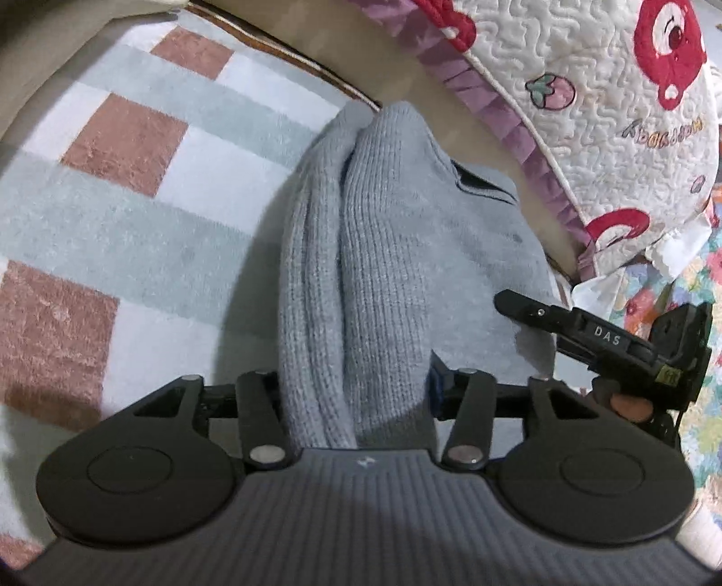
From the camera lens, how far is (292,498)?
4.9 cm

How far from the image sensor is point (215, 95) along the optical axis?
21.2cm

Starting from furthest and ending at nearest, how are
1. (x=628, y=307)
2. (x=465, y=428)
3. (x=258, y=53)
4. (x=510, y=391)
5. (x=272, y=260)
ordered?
(x=628, y=307) → (x=258, y=53) → (x=272, y=260) → (x=510, y=391) → (x=465, y=428)

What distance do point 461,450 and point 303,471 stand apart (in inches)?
1.27

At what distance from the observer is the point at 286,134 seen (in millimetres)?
247

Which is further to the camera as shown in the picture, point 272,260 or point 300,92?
point 300,92

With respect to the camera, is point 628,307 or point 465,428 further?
point 628,307

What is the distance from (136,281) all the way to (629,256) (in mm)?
978

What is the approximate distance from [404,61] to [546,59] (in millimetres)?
185

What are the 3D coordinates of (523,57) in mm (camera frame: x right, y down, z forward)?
(193, -274, 317)

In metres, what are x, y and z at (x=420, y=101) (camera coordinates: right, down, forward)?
(0.069, -0.228, 0.388)

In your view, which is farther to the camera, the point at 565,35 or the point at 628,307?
the point at 628,307

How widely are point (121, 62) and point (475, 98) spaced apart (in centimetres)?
39.2

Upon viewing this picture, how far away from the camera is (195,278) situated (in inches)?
6.15

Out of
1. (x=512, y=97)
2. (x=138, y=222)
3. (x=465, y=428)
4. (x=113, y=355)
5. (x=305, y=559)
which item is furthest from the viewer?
(x=512, y=97)

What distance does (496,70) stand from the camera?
1.105 feet

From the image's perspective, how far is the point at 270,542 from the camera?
0.04 metres

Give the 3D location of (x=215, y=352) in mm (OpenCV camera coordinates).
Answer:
(-71, 34, 148)

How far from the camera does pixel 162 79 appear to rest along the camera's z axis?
0.594 feet

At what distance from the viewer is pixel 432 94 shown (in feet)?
1.24

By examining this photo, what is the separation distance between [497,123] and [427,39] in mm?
162

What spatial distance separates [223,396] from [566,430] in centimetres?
9.2

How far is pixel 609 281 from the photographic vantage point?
0.75 metres
